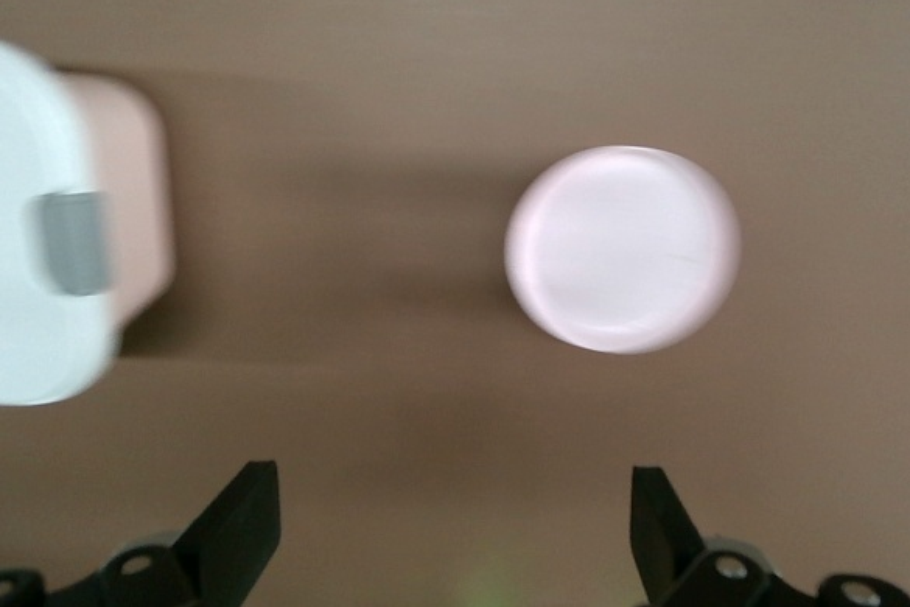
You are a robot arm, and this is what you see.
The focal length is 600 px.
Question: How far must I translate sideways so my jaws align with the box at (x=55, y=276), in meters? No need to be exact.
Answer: It comes to 0.27 m left.

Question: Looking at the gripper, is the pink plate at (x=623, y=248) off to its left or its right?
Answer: Right, I think.

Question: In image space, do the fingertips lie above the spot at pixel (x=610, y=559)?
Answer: Yes.

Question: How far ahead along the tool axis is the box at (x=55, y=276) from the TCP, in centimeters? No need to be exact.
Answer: Around 23 cm forward.

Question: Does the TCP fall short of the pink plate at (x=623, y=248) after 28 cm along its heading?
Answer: Yes

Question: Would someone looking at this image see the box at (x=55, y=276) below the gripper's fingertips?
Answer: No.

